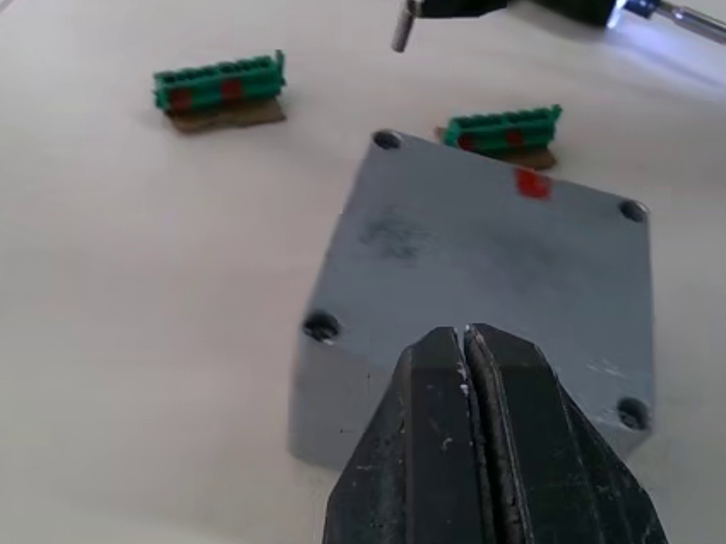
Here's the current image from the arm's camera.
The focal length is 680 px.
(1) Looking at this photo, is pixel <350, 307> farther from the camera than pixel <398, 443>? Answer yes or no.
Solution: Yes.
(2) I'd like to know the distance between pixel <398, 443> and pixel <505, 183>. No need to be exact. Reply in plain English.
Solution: In the real scene, pixel <398, 443> and pixel <505, 183> are separated by 0.11 m, point to point.
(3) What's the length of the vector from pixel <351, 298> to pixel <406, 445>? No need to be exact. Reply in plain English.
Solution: Measured in 3D, the distance from pixel <351, 298> to pixel <406, 445> is 0.08 m.
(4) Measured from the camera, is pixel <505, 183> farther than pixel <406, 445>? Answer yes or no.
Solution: Yes.
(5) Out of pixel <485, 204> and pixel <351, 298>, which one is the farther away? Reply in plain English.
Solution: Of pixel <485, 204> and pixel <351, 298>, the one farther from the camera is pixel <485, 204>.
